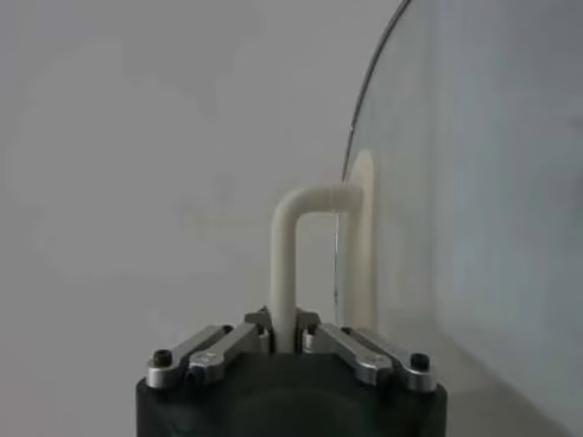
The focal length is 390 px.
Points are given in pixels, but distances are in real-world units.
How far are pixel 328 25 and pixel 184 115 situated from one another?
25.0 centimetres

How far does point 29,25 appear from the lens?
1.815 ft

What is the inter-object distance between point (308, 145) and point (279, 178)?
65mm

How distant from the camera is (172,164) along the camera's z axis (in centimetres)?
58.4

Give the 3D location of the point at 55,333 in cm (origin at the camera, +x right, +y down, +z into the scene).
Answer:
(-37.1, 18.0, 58.5)

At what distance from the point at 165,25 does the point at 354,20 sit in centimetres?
27.9

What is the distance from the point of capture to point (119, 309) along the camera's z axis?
596mm

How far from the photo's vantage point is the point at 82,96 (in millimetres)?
569

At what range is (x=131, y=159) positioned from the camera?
1.906 ft

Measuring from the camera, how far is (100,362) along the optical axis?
59.8 cm

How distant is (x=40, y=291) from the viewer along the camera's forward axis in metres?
0.580

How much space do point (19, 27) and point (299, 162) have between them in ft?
1.518

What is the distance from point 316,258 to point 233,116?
0.248m

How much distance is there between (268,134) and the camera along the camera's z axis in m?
0.587

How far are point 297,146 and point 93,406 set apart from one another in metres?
0.524

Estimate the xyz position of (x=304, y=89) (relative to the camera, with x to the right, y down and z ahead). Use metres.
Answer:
(0.018, -0.191, 0.583)

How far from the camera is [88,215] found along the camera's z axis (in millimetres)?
583

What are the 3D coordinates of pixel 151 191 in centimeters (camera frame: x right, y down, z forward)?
(-21.6, -4.1, 58.6)
